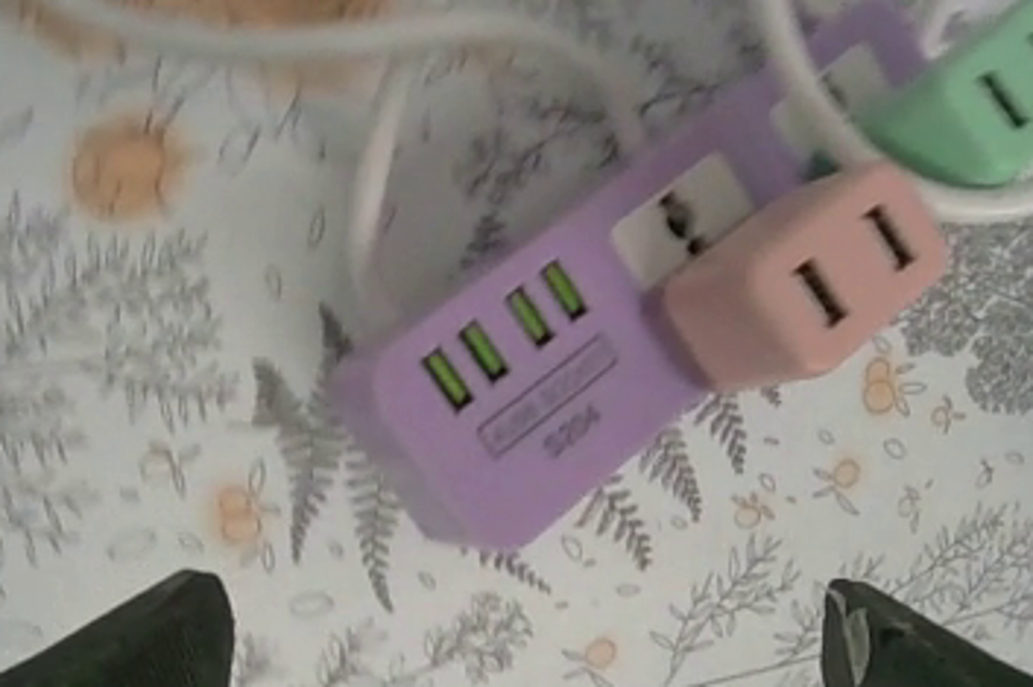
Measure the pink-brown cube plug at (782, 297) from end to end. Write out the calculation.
Physical size ~ 5.2 cm
Edges: (690, 359), (924, 203)
Size in the image = sqrt((924 - 690)**2 + (359 - 203)**2) = 281 px
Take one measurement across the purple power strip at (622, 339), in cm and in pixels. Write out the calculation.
Physical size ~ 4.7 cm
Edges: (545, 231), (678, 417)
Size in the image = sqrt((678 - 545)**2 + (417 - 231)**2) = 229 px
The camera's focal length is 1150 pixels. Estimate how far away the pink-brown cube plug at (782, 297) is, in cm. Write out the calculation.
Distance from the camera = focal length * physical size / size in the image = 1150 * 5.2 / 281 = 21.3 cm
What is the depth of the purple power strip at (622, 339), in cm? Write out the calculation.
Distance from the camera = focal length * physical size / size in the image = 1150 * 4.7 / 229 = 23.6 cm
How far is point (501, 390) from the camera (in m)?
0.228
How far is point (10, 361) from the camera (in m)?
0.242
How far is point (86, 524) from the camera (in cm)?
25.6
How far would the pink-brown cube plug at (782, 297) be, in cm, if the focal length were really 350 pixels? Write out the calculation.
Distance from the camera = focal length * physical size / size in the image = 350 * 5.2 / 281 = 6.5 cm
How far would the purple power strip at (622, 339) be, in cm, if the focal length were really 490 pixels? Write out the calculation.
Distance from the camera = focal length * physical size / size in the image = 490 * 4.7 / 229 = 10.1 cm
